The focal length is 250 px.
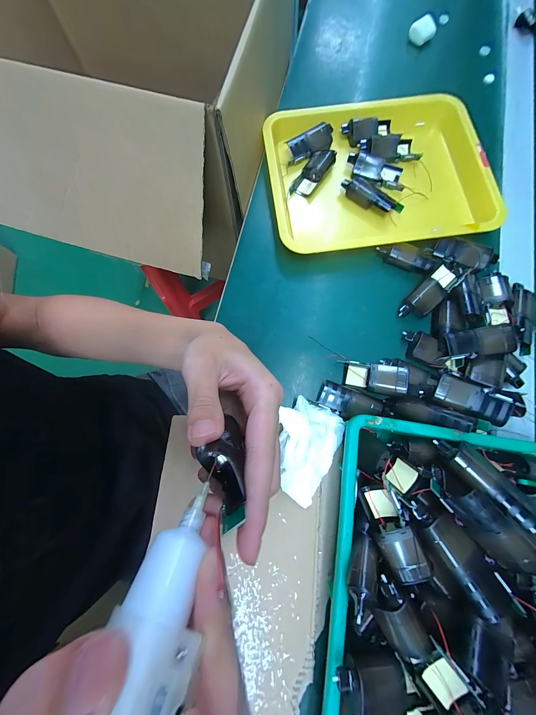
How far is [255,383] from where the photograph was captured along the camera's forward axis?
0.16 metres

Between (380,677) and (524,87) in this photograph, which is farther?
(524,87)

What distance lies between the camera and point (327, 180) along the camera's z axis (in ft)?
1.34

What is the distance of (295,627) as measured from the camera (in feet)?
0.91

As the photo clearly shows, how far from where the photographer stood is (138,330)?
0.812ft

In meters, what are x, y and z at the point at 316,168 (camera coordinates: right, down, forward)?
(0.078, -0.299, 0.398)

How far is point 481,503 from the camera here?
0.21 metres

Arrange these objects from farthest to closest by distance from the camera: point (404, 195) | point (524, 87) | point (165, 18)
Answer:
point (165, 18)
point (524, 87)
point (404, 195)

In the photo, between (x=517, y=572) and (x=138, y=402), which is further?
(x=138, y=402)

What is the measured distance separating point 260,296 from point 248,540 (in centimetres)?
32.0

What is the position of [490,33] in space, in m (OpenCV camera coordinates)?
(0.429, -0.626, 0.483)

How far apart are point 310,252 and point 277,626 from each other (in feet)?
1.51

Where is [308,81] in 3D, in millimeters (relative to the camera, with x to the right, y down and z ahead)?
(80, -546, 495)

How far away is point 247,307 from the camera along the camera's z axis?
1.239 ft

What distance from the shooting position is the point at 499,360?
1.017ft

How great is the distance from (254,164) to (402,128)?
11.12 inches

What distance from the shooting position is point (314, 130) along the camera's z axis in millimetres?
414

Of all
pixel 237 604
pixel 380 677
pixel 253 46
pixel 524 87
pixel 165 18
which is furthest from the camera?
pixel 165 18

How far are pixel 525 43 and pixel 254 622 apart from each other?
1030mm

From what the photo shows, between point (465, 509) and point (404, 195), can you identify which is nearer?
point (465, 509)

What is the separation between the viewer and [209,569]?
0.10 metres

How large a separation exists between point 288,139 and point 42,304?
43.9cm

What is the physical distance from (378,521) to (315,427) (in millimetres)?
108
